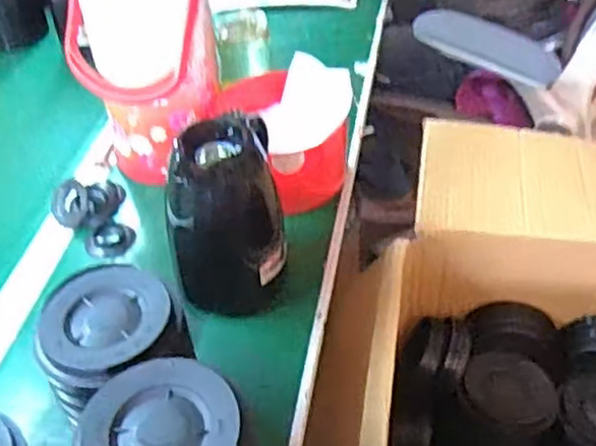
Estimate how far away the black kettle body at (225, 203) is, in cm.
74.5
